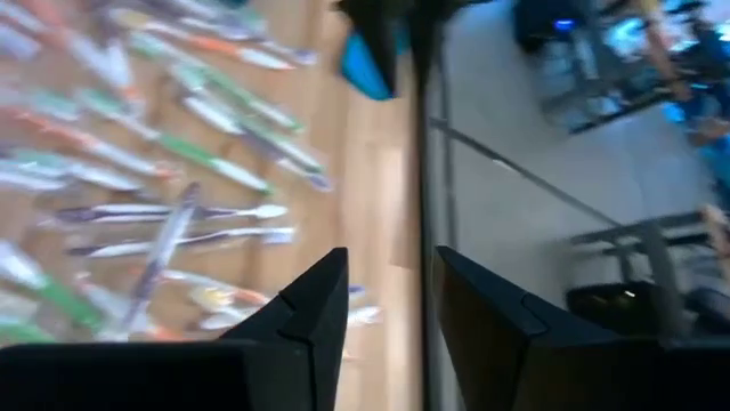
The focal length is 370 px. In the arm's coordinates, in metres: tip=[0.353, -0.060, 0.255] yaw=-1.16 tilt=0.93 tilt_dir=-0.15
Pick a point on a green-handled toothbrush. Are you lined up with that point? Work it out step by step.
Green-handled toothbrush: pixel (95, 101)
Going straight down, the gripper lands at: (191, 323)
Error right in the picture ≈ -0.109 m
Error up in the picture ≈ 0.174 m
Picture right, in the arm's axes = (cos(yaw), sin(yaw)) = (cos(-1.16), sin(-1.16)) = (0.399, -0.917)
Picture up, in the arm's axes = (-sin(yaw), cos(yaw)) = (0.917, 0.399)
Move = error right × picture right + error up × picture up = -0.109 × (0.399, -0.917) + 0.174 × (0.917, 0.399) = (0.116, 0.169) m
New position = tip + move = (0.353, -0.060) + (0.116, 0.169) = (0.469, 0.109) m
Distance to move = √(0.116² + 0.169²) = 0.205 m
Lined up (within 0.02 m)? 0.205 ≥ 0.02, so no
